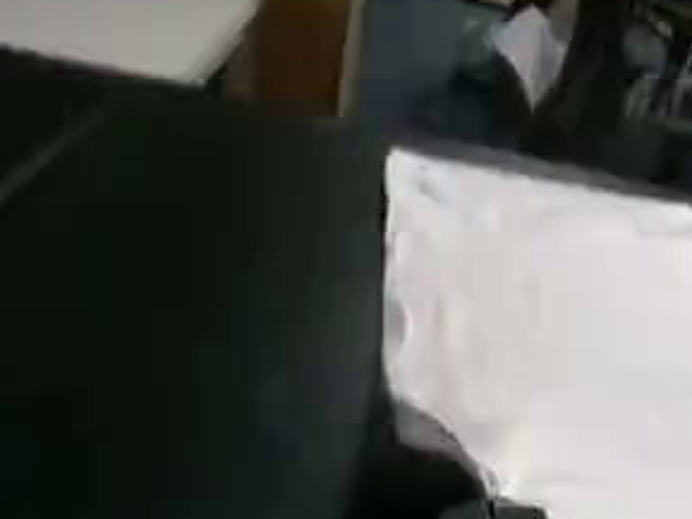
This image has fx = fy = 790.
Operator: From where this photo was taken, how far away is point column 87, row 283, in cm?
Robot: 42.9 centimetres
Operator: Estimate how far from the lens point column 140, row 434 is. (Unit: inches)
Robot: 13.2 inches
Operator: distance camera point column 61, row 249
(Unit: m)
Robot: 0.454 metres
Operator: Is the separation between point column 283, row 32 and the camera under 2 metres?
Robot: yes
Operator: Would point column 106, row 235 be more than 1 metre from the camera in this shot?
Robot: no
